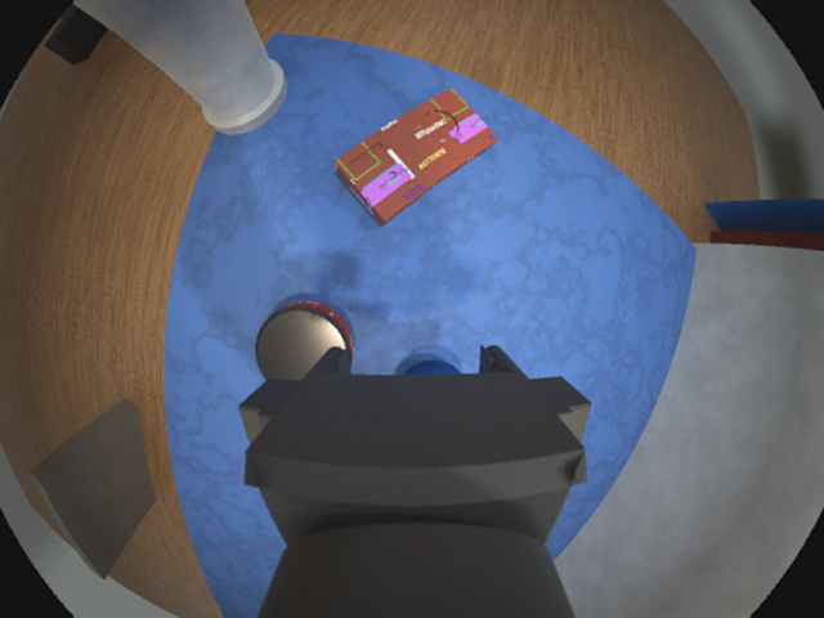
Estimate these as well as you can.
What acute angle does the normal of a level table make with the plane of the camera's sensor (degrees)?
77
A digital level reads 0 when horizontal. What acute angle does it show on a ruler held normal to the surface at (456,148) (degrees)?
89
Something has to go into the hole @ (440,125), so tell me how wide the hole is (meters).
0.033
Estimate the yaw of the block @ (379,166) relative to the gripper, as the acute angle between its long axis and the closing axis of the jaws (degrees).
39
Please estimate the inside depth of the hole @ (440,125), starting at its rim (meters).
0.005
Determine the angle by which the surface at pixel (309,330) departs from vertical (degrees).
90
